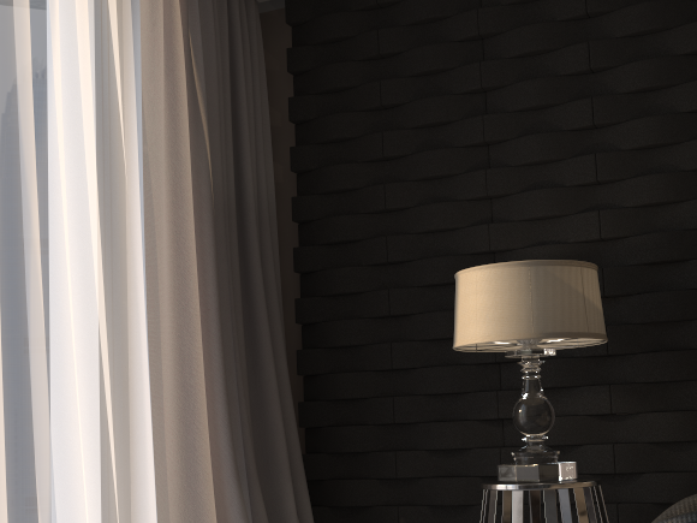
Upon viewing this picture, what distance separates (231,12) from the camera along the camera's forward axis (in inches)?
160

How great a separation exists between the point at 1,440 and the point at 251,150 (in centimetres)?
191

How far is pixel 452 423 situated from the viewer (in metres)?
3.74

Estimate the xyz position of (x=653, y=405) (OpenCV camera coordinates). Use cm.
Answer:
(102, 48, 347)

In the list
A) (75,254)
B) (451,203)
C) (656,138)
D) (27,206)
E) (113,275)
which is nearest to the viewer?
(27,206)

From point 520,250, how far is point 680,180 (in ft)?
1.94

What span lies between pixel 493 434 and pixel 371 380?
507mm

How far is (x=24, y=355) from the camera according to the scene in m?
2.58

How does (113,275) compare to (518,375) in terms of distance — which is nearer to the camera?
(113,275)

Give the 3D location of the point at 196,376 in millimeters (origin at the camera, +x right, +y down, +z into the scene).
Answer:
(-478, 364, 3333)

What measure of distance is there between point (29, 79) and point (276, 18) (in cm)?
186

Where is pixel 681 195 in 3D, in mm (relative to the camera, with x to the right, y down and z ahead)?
(1113, -220, 3501)

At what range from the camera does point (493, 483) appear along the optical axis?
3026 mm

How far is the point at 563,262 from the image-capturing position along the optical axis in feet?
9.86

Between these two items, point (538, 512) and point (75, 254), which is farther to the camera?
point (538, 512)

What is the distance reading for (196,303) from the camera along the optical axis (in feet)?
11.1

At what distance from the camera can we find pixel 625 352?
3510 millimetres

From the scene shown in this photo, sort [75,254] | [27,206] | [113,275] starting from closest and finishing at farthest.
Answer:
[27,206], [75,254], [113,275]

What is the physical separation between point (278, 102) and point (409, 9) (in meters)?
0.67

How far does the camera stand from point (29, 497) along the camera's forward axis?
255 cm

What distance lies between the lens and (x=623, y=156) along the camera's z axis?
3.61 metres

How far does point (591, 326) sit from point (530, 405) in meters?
0.30

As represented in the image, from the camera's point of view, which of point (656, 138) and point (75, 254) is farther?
point (656, 138)
